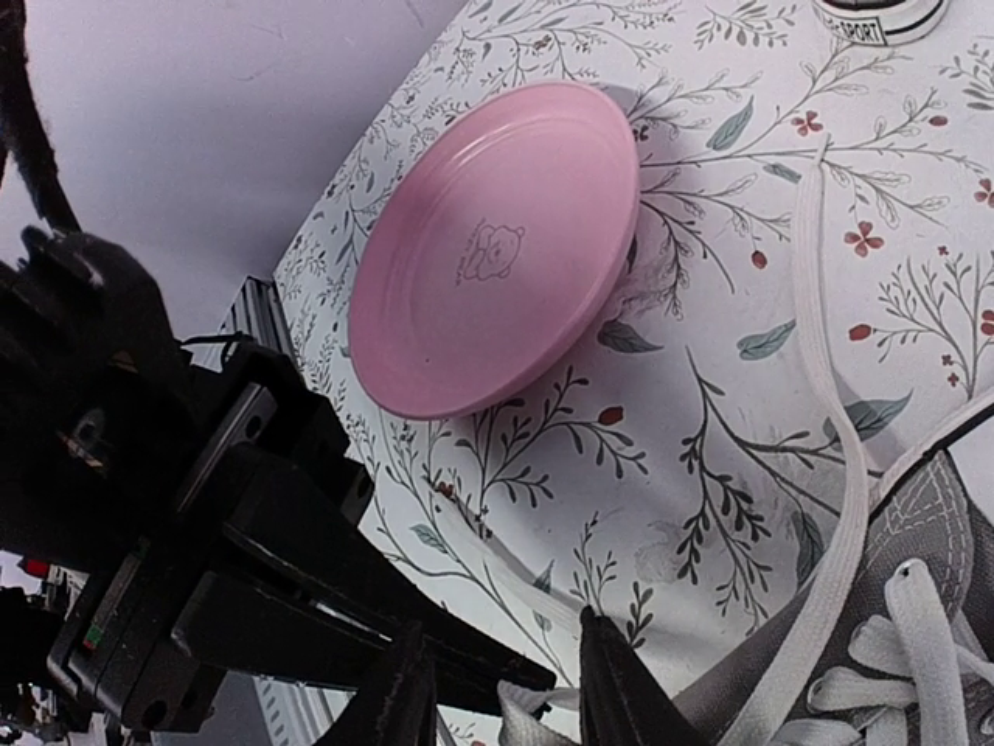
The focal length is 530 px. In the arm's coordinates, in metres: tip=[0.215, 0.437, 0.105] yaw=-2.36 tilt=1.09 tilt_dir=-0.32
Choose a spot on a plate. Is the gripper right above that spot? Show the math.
Plate: pixel (499, 247)
Spot straight below the gripper: (691, 618)
Error right in the image ~ -0.071 m
Error up in the image ~ 0.188 m
Image right, in the arm's axes = (cos(yaw), sin(yaw)) = (cos(-2.36), sin(-2.36)) = (-0.710, -0.704)
Image up, in the arm's axes = (-sin(yaw), cos(yaw)) = (0.704, -0.710)
Move = error right * image right + error up * image up = -0.071 * (-0.710, -0.704) + 0.188 * (0.704, -0.710) = (0.183, -0.083) m
Target = tip + move = (0.215, 0.437) + (0.183, -0.083) = (0.398, 0.354) m
Distance to move = sqrt(0.183**2 + (-0.083)**2) = 0.201 m
Lined up (within 0.02 m)? 0.201 >= 0.02, so no
